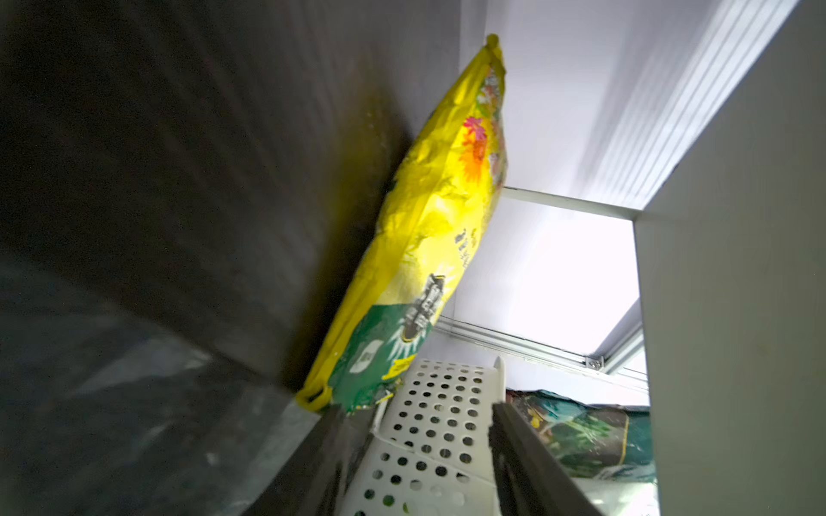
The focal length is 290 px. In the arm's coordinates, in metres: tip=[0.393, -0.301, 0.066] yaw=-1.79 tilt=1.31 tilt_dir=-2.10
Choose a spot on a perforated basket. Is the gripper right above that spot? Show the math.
Perforated basket: at (426, 471)
Going straight down, the gripper lands at: (357, 400)
Gap right in the picture ≈ 0.008 m
Gap up in the picture ≈ -0.099 m
Picture right, in the arm's axes = (cos(yaw), sin(yaw)) = (cos(-1.79), sin(-1.79)) = (-0.217, -0.976)
Picture up, in the arm's axes = (-sin(yaw), cos(yaw)) = (0.976, -0.217)
Move = gap right × picture right + gap up × picture up = 0.008 × (-0.217, -0.976) + (-0.099) × (0.976, -0.217) = (-0.098, 0.014) m
Target = tip + move = (0.393, -0.301) + (-0.098, 0.014) = (0.295, -0.287) m
Distance to move = √((-0.098)² + 0.014²) = 0.099 m
Lined up (within 0.02 m)? 0.099 ≥ 0.02, so no
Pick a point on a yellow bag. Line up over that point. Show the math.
Yellow bag: at (440, 201)
Going straight down, the gripper lands at: (357, 400)
Gap right in the picture ≈ 0.050 m
Gap up in the picture ≈ 0.046 m
Picture right, in the arm's axes = (cos(yaw), sin(yaw)) = (cos(-1.79), sin(-1.79)) = (-0.217, -0.976)
Picture up, in the arm's axes = (-sin(yaw), cos(yaw)) = (0.976, -0.217)
Move = gap right × picture right + gap up × picture up = 0.050 × (-0.217, -0.976) + 0.046 × (0.976, -0.217) = (0.034, -0.059) m
Target = tip + move = (0.393, -0.301) + (0.034, -0.059) = (0.427, -0.360) m
Distance to move = √(0.034² + (-0.059)²) = 0.068 m
Lined up to begin with (within 0.02 m)? 0.068 ≥ 0.02, so no
